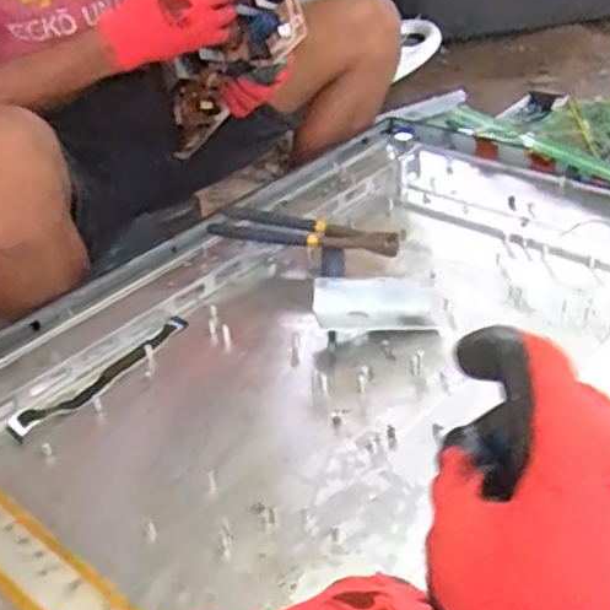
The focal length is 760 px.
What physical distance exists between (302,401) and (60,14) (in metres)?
0.664

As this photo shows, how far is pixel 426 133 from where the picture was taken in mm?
1164

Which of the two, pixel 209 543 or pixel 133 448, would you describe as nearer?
pixel 209 543

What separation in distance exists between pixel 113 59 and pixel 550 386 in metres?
0.796

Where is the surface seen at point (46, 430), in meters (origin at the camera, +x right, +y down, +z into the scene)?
(-0.231, 0.112, 0.673)

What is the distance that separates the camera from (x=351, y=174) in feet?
3.597

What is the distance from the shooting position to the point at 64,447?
66.2 centimetres

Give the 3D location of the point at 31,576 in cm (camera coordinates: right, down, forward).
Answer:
(-19.7, 19.6, 54.2)

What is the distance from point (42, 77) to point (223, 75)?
0.243 m

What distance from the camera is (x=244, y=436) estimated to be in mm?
661

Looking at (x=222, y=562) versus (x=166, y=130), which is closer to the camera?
(x=222, y=562)

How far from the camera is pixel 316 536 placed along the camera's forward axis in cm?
56.3

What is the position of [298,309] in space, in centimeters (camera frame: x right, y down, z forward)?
(-0.7, 0.5, 81.9)

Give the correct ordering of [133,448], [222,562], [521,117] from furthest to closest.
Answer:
1. [521,117]
2. [133,448]
3. [222,562]

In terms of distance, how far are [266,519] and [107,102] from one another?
71.4 cm

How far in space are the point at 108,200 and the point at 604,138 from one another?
73.6 cm

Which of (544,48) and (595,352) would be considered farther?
(544,48)

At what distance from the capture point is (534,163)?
1.045 meters

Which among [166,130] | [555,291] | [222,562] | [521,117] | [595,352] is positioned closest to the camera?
[222,562]

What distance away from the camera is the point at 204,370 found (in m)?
0.745

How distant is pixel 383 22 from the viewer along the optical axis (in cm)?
113.5

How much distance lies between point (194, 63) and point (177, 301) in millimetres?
425

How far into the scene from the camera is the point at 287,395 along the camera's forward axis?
703 millimetres
